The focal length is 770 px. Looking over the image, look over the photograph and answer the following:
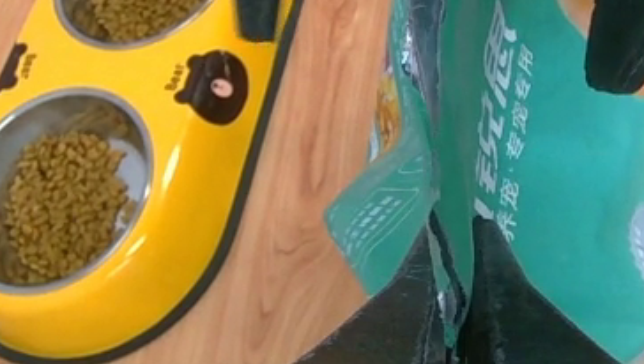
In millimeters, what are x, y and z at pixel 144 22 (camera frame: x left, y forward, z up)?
(126, 585, 117)

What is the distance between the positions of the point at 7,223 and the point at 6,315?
0.071 metres

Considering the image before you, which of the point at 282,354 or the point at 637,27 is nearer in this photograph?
the point at 637,27

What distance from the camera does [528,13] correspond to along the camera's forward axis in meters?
0.176

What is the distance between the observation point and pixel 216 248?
51.2cm

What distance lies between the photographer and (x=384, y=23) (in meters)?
0.541

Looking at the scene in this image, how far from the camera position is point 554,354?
8.2 centimetres

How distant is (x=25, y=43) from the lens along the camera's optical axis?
1.894 feet

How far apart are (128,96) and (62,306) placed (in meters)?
0.137

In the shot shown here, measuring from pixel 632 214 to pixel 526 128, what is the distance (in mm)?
48

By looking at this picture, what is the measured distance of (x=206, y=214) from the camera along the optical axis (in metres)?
0.507

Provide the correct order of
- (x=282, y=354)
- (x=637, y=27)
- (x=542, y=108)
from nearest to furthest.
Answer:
(x=637, y=27) → (x=542, y=108) → (x=282, y=354)

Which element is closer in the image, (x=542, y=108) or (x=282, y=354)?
(x=542, y=108)

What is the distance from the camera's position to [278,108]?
545mm

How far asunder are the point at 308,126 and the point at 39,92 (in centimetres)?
18.2

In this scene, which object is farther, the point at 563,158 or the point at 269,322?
the point at 269,322

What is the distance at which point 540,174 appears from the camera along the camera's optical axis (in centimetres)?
17.5

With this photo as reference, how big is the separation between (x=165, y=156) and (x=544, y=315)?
0.428 m

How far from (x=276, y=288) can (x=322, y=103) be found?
13.0 centimetres

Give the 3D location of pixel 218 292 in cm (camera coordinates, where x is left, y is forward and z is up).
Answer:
(6.2, 50.8, -6.9)

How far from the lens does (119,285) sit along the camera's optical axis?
49.2 cm

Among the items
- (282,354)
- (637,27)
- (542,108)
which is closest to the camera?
(637,27)

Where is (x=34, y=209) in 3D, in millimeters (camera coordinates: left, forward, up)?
(185, 549, -17)
